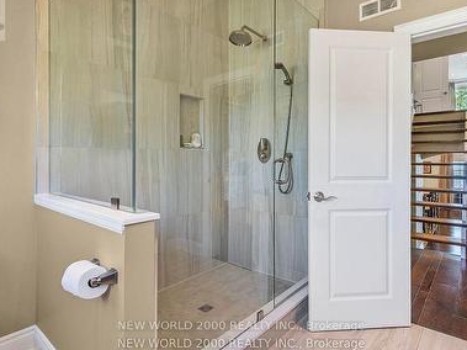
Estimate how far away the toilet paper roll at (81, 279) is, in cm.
118.0
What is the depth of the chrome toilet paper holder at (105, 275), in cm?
117.3
